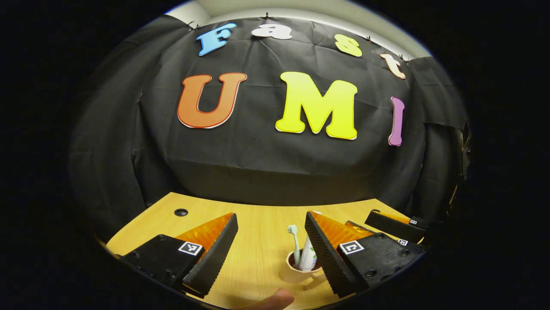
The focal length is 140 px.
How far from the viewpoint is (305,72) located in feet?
1.45

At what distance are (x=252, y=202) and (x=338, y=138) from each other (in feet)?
1.43

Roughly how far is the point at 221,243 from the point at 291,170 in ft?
1.35

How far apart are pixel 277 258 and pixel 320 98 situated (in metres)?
0.60

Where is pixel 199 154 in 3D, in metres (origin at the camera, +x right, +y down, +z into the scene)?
(-0.268, -0.018, 0.449)

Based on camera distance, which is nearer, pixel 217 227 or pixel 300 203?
pixel 217 227

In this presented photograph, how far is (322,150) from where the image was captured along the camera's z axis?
480 millimetres

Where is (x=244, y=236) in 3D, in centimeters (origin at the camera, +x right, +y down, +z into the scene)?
(-8.1, 24.5, 32.1)

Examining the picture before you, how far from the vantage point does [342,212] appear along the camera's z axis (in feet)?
1.55

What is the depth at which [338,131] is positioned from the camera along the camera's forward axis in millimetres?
474

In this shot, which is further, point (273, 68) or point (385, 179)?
point (385, 179)

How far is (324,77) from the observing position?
1.464ft

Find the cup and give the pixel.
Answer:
[298, 273]

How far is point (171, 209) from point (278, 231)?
1.238 feet

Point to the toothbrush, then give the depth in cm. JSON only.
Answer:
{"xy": [297, 254], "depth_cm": 19.3}

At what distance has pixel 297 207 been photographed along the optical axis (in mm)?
517

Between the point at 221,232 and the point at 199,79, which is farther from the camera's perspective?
the point at 199,79

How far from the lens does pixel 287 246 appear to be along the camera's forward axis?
294mm

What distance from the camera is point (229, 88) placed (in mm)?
433
